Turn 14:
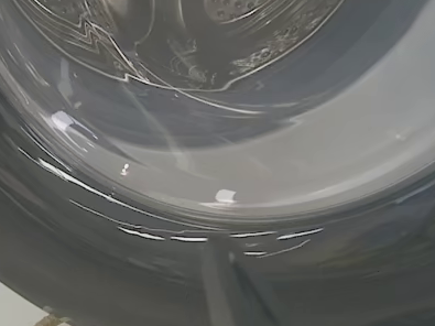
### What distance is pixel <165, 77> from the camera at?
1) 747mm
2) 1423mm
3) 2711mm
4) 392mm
4

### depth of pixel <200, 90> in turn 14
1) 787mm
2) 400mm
2

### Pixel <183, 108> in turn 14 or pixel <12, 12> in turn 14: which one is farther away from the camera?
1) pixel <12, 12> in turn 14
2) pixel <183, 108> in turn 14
2

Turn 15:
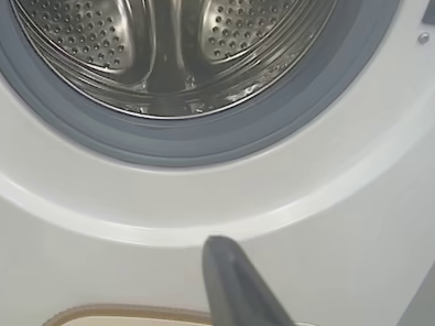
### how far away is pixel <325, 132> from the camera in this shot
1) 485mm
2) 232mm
1

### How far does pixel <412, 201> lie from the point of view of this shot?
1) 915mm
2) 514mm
2

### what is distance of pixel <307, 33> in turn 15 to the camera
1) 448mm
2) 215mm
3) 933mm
1

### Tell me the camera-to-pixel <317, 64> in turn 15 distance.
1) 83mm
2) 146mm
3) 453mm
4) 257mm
3

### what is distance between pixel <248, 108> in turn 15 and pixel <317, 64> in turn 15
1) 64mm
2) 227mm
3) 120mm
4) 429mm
1

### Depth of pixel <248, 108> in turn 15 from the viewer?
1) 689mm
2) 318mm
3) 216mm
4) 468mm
4

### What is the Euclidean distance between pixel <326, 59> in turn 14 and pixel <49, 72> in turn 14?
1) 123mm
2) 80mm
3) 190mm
3

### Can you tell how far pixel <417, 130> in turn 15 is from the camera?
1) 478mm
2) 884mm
1

